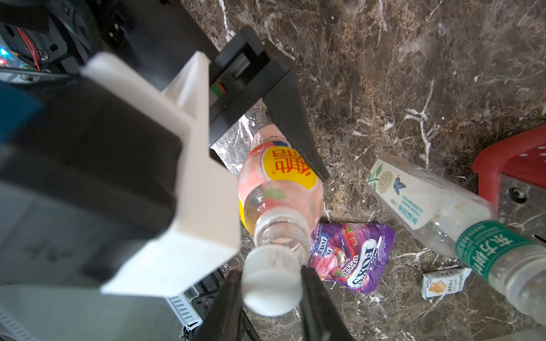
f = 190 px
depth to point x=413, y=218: 7.8 inches
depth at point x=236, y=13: 9.3 inches
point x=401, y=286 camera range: 15.0 inches
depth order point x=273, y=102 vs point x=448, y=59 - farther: point x=448, y=59
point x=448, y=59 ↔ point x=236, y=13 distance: 11.0 inches
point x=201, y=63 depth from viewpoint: 3.4 inches
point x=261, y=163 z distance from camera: 5.3 inches
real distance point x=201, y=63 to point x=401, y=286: 19.1 inches
